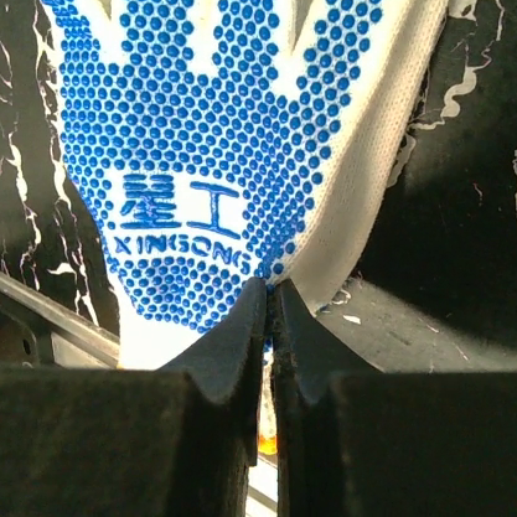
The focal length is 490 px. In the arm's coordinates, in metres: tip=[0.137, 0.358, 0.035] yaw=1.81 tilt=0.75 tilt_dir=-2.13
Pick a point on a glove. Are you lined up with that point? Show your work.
Glove: at (237, 101)
Going straight down, the gripper lands at: (308, 263)
Error right in the picture ≈ -0.012 m
Error up in the picture ≈ 0.055 m
Picture right, in the arm's axes = (cos(yaw), sin(yaw)) = (cos(1.81), sin(1.81)) = (-0.237, 0.972)
Picture up, in the arm's axes = (-sin(yaw), cos(yaw)) = (-0.972, -0.237)
Move = error right * picture right + error up * picture up = -0.012 * (-0.237, 0.972) + 0.055 * (-0.972, -0.237) = (-0.051, -0.025) m
New position = tip + move = (0.137, 0.358) + (-0.051, -0.025) = (0.086, 0.333) m
Distance to move = sqrt((-0.051)^2 + (-0.025)^2) = 0.057 m
Lined up (within 0.02 m)? 0.057 >= 0.02, so no
